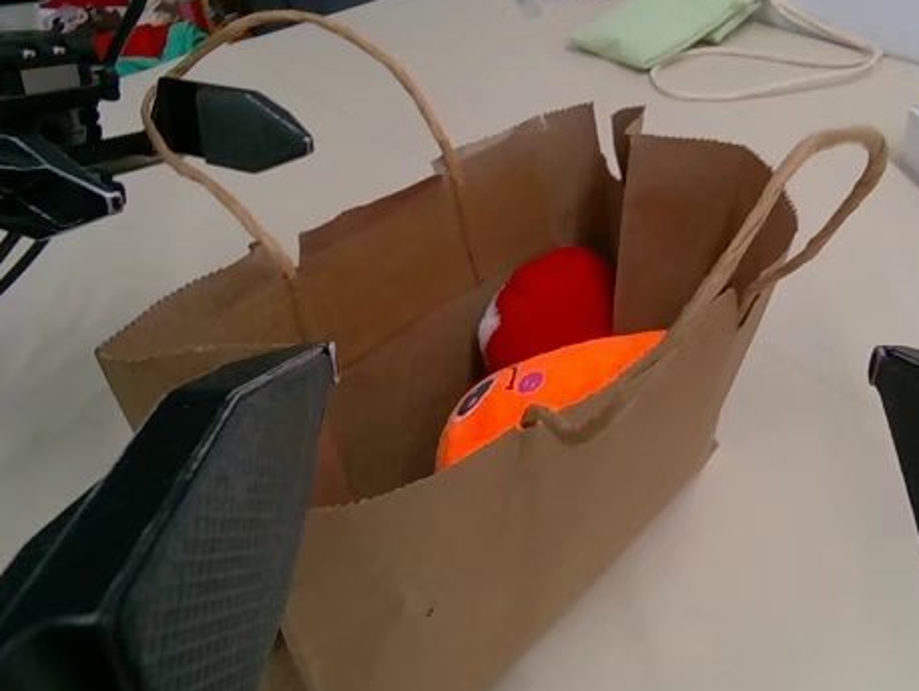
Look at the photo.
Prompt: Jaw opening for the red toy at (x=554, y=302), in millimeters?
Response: 54 millimeters

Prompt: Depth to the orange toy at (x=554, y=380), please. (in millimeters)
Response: 260 millimeters

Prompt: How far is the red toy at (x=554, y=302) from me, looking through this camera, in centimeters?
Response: 29.2 centimeters

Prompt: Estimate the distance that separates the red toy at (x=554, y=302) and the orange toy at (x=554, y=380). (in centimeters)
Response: 4.1 centimeters

